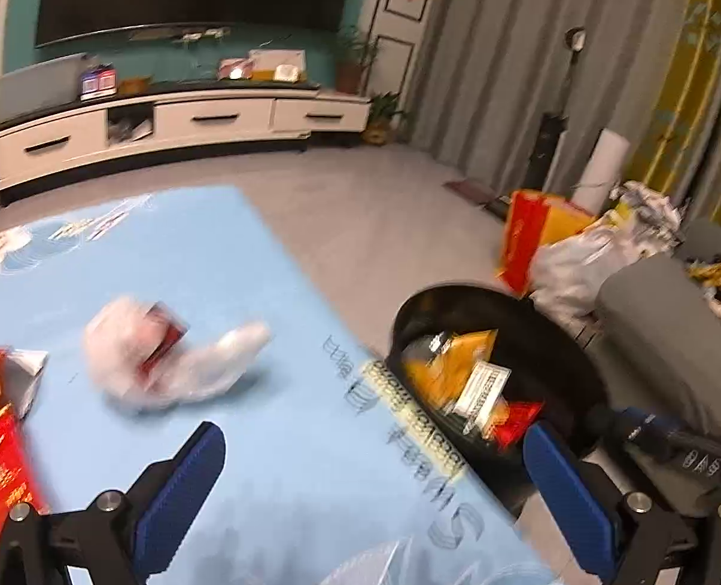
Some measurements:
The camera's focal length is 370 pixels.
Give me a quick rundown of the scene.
It's a living room seen from above a light blue tabletop, with two gripper fingers at the bottom of the frame. A crumpled clear plastic bag lies on the table and a black bin with wrappers in it stands beside it. Behind are a low white TV cabinet, grey curtains, a few plants, and some bags piled by a grey seat on the right.
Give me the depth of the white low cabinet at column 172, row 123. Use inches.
56.4
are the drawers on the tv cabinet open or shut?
The drawers are shut.
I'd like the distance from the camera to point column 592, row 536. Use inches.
2.2
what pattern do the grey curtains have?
vertical stripes or folds
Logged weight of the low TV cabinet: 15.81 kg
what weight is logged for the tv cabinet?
The TV cabinet is logged at 15.81 kg.
